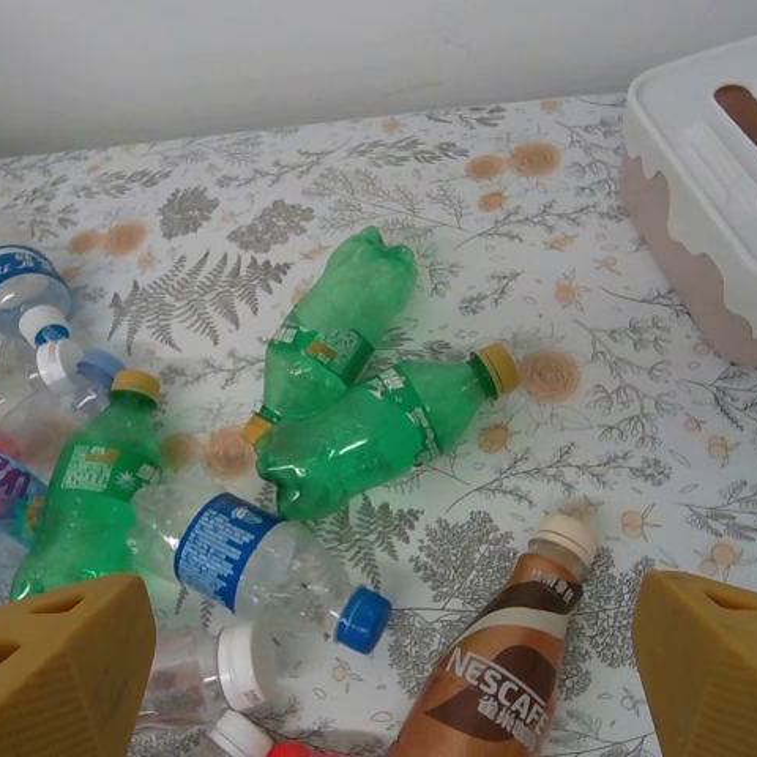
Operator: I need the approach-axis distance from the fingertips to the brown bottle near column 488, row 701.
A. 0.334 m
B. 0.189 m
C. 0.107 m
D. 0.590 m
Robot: C. 0.107 m
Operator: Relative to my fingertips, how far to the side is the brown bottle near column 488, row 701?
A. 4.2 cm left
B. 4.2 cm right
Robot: B. 4.2 cm right
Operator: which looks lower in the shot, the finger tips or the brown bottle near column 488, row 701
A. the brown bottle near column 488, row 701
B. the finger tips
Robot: A. the brown bottle near column 488, row 701
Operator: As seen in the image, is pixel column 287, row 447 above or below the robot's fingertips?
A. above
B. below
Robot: A. above
